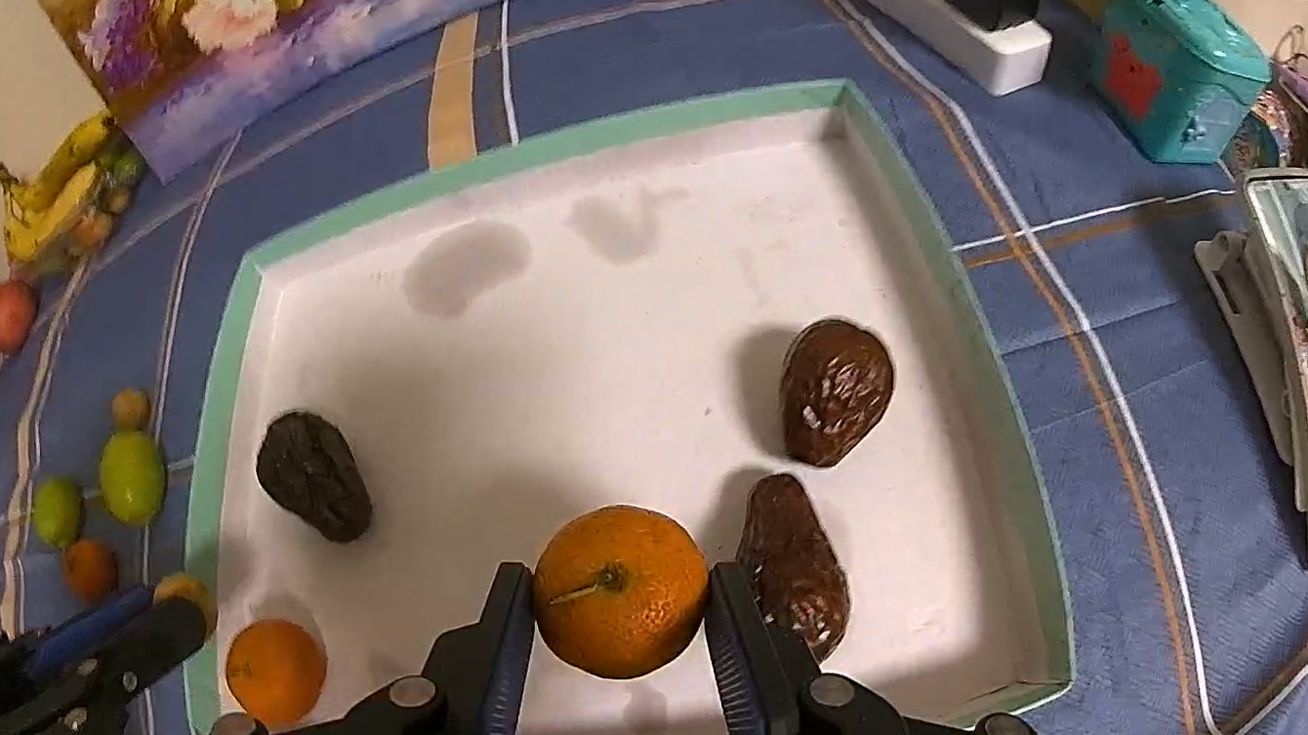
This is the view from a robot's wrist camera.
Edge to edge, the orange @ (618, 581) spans 33 millimeters.
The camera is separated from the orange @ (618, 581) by 105 millimeters.
